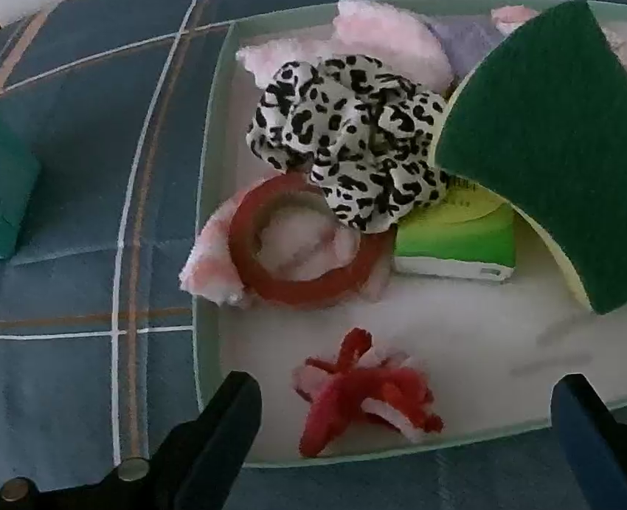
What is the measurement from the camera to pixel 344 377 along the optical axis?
0.501 ft

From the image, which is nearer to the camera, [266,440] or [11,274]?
[266,440]

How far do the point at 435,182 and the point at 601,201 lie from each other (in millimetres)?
63

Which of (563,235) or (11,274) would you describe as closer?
(563,235)

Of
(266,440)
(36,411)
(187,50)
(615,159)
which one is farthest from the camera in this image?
(187,50)

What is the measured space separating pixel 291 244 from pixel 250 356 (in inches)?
1.97

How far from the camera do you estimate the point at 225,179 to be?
0.221 metres

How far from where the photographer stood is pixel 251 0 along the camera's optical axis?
31.4 centimetres

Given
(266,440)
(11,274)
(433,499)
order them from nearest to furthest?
(433,499), (266,440), (11,274)

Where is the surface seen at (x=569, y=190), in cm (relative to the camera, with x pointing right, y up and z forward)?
(8.2, 2.2, 13.0)

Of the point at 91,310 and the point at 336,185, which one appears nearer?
the point at 336,185

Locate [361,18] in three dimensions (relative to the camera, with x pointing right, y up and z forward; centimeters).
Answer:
(2.2, 13.0, 22.6)

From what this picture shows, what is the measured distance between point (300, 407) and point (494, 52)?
0.149 meters

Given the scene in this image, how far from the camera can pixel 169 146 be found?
25.1 centimetres

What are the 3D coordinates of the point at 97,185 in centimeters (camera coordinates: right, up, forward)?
(-13.1, 4.0, 24.8)

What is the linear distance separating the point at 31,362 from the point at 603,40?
11.50 inches

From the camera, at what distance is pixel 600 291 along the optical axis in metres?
0.137

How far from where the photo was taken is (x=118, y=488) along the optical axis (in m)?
0.070

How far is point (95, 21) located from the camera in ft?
1.142

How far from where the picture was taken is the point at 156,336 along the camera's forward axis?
200 millimetres

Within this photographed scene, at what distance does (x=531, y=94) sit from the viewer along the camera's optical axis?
4.86 inches

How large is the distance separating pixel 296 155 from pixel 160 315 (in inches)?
3.83

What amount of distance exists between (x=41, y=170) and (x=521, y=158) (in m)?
0.288
